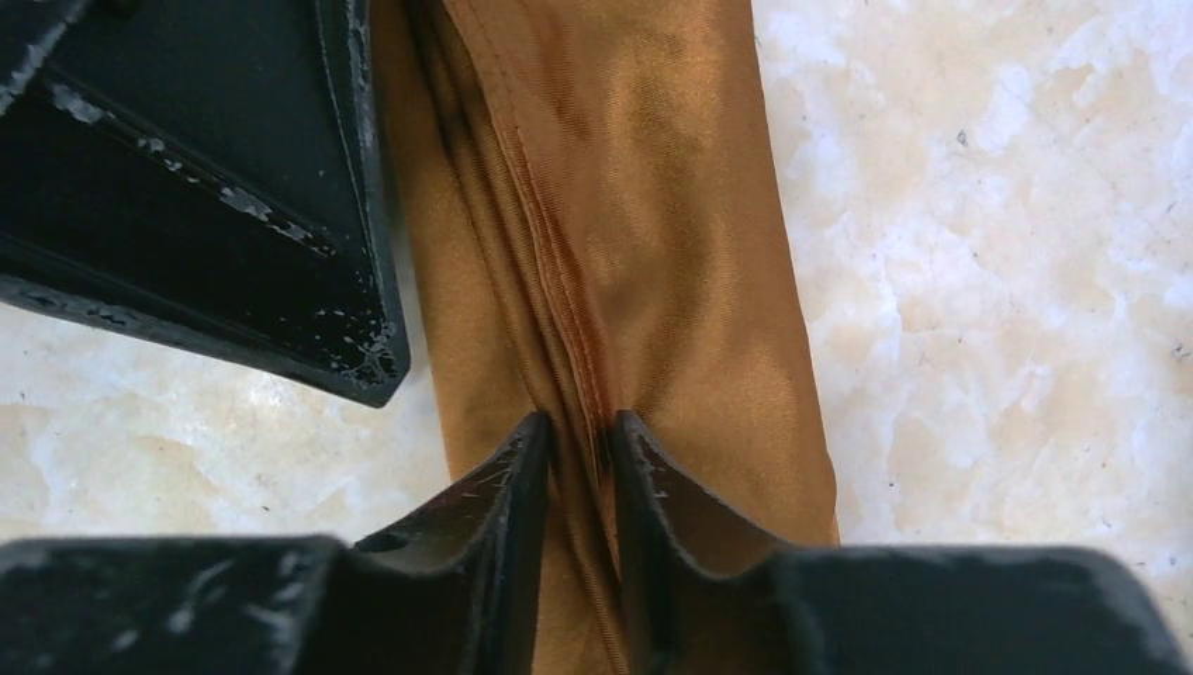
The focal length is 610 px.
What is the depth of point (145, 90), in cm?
7.7
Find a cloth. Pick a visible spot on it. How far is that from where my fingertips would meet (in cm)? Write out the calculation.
Where the fingertips would meet: at (580, 425), depth: about 14.9 cm
Cloth: at (573, 111), depth: about 14.7 cm
Ahead = object depth - fingertip depth = 14.7 - 14.9 = -0.2 cm
Right of the fingertips: about -0.2 cm
Down from the fingertips: about -7.6 cm
Straight-line distance = sqrt(ahead^2 + right^2 + down^2) = sqrt((-0.2)^2 + (-0.2)^2 + (-7.6)^2) = 7.6 cm
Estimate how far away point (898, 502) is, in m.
0.17
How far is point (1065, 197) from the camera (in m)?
0.17
